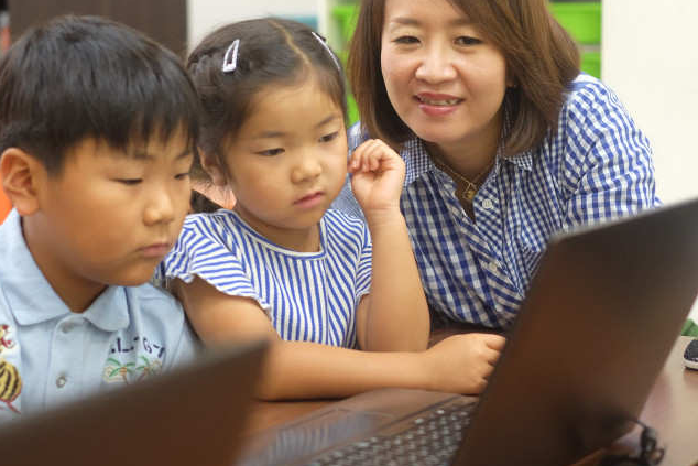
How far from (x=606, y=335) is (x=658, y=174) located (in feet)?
6.43

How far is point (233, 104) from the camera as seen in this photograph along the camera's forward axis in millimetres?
1105

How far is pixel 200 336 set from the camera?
42.4 inches

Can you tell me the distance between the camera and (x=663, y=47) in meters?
2.54

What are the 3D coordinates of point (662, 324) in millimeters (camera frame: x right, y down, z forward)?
(231, 67, 825)

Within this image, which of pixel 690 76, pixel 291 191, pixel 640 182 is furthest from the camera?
pixel 690 76

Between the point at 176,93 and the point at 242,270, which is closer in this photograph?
the point at 176,93

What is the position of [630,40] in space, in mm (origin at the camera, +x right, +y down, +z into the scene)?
(655, -449, 2580)

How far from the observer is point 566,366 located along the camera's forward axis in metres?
0.70

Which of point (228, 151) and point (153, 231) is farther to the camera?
point (228, 151)

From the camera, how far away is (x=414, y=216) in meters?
1.49

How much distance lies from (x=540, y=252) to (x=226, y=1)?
11.1 ft

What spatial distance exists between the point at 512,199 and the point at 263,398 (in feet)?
1.74

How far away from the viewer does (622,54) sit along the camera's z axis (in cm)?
259

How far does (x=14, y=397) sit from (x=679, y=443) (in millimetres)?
553

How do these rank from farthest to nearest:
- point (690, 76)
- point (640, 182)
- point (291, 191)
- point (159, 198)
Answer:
1. point (690, 76)
2. point (640, 182)
3. point (291, 191)
4. point (159, 198)

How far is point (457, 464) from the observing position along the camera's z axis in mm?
650

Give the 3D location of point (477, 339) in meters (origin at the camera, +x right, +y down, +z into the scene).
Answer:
(0.12, 0.10, 1.04)

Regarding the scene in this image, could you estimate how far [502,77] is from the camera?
136cm

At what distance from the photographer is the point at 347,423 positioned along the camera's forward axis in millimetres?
878

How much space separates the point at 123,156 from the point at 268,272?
11.3 inches

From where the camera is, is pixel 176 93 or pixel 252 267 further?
pixel 252 267

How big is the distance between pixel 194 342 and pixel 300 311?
4.8 inches
